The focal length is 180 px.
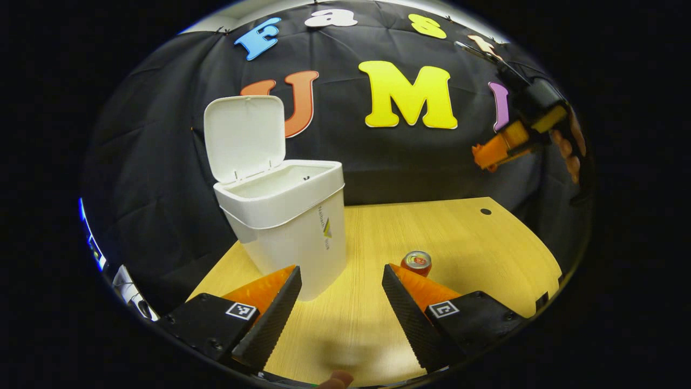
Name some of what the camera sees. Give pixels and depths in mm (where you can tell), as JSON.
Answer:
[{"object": "pop can", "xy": [417, 262], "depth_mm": 288}, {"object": "desktop", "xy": [475, 237], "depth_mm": 450}, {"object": "white garbage bin", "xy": [294, 227], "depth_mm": 233}, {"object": "black cloth wall", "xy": [162, 135]}]

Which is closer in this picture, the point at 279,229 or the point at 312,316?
the point at 279,229

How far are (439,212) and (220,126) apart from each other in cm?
77.2

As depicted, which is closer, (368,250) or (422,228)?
(368,250)

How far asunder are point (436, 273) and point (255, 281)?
426mm

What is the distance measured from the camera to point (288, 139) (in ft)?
1.794

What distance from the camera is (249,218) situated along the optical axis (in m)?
0.200

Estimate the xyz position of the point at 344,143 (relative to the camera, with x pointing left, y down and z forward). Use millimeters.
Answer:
(1, -213, 557)

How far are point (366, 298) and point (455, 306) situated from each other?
327 mm

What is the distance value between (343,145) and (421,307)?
1.844 feet

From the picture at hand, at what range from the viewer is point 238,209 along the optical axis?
0.212 metres

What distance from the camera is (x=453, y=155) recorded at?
554 millimetres

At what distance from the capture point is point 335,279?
0.386 metres

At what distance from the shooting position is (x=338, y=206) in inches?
12.73

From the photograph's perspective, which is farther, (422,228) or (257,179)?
(422,228)

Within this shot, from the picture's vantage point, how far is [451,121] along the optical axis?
0.487m

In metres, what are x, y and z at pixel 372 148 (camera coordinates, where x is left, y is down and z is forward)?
(-0.097, -0.198, 0.562)

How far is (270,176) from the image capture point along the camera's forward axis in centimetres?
36.6
